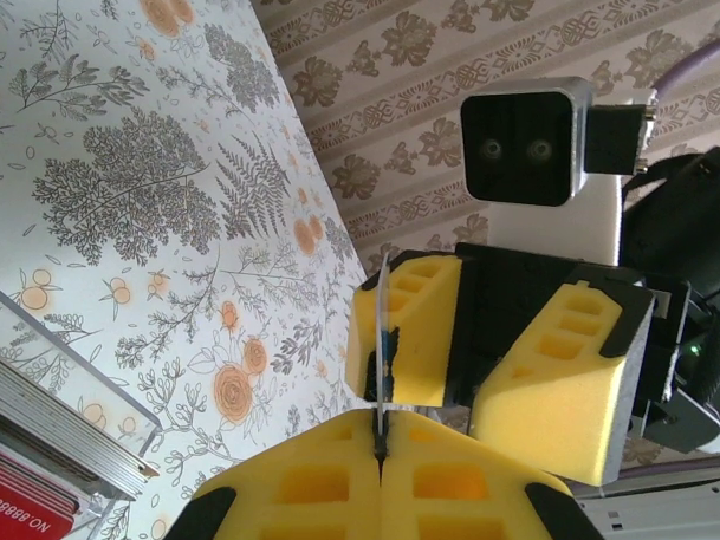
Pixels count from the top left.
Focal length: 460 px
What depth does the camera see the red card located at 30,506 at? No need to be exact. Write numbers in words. five inches
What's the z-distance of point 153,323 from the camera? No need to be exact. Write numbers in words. eleven inches
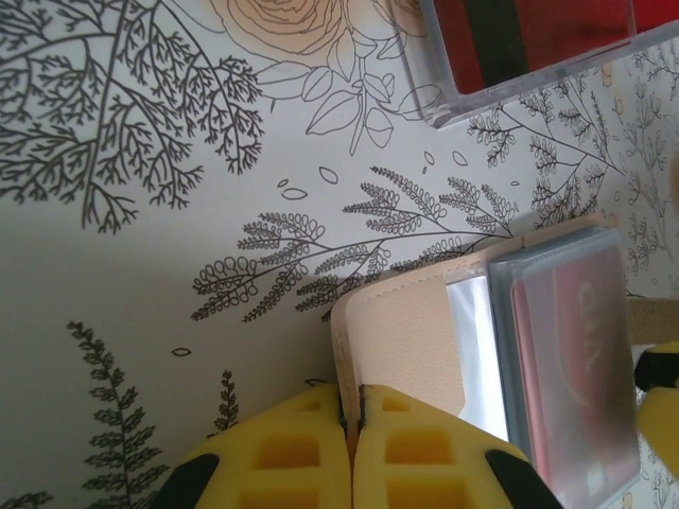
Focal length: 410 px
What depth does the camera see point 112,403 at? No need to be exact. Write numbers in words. three inches
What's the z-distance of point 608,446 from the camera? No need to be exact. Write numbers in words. six inches
